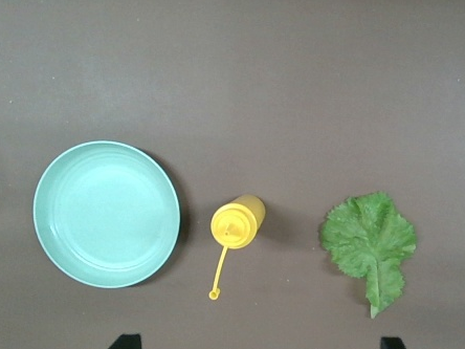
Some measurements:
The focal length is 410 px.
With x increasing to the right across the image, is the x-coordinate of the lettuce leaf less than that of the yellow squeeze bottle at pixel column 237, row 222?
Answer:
No.
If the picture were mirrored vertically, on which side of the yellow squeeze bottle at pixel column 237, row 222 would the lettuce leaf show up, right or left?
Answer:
Right.
